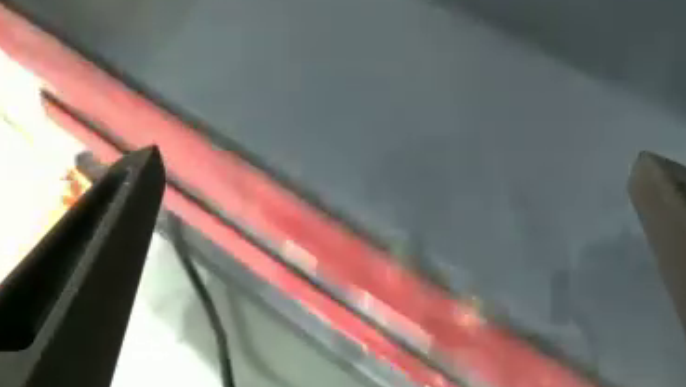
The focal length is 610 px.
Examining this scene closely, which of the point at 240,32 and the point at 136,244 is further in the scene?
the point at 240,32

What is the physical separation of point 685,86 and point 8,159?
4.767 feet

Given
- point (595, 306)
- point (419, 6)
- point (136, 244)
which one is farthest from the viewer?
point (419, 6)

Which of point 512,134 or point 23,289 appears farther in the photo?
point 512,134

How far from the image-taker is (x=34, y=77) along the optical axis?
426mm

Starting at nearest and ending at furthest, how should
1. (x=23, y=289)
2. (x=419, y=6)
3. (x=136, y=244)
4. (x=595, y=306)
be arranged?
(x=23, y=289), (x=136, y=244), (x=595, y=306), (x=419, y=6)

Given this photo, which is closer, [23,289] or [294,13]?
[23,289]

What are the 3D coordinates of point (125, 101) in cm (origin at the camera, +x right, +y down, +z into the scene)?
(-13.4, -5.7, 37.7)

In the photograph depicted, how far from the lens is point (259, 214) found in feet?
1.178

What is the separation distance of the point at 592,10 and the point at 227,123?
0.734 feet

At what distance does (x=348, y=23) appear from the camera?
372mm

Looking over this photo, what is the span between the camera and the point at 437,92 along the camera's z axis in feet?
1.142

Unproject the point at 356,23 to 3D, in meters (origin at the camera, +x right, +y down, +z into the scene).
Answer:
(0.008, -0.104, 0.372)

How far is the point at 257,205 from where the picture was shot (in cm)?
35.6

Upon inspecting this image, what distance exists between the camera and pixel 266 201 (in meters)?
0.349

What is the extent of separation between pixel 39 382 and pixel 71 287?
1.4cm

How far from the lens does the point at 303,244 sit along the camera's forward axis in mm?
350

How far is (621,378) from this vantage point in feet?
0.925

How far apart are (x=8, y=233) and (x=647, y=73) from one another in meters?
1.386

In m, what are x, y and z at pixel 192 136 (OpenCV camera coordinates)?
(-0.088, -0.033, 0.359)

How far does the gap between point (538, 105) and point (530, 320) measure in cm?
12.0

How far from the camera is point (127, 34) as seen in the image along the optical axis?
15.34 inches

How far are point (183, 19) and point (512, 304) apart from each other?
0.263 meters
